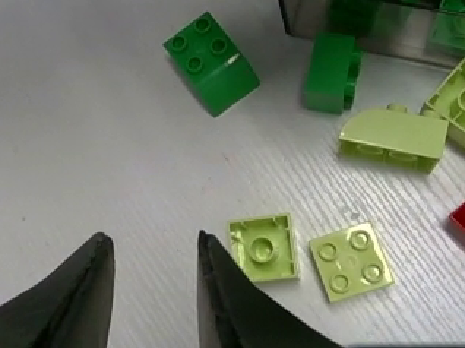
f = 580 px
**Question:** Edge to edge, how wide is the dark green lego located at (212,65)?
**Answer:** 0.032 m

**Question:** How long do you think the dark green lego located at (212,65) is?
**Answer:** 0.050 m

